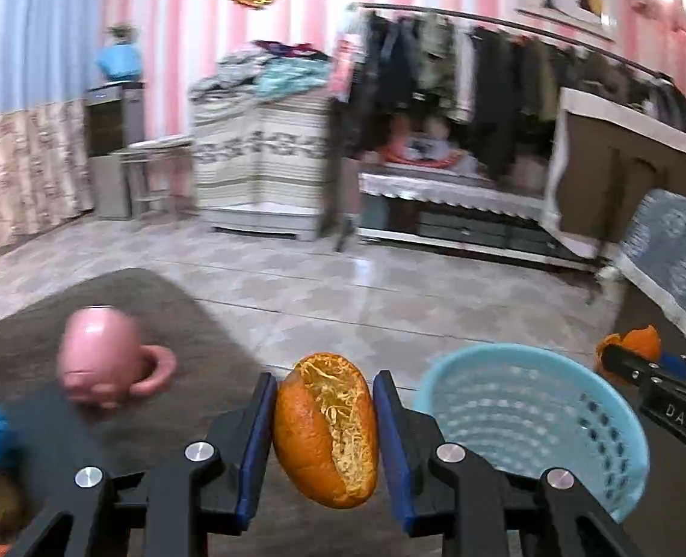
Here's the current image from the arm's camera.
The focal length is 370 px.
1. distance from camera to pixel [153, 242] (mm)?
1972 mm
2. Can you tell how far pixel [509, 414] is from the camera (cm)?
41.6 cm
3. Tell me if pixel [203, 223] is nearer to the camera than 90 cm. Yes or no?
No
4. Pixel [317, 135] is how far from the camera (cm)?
180.4 cm
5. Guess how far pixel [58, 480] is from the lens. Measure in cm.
17.3 cm
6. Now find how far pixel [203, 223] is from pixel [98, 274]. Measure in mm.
834 mm
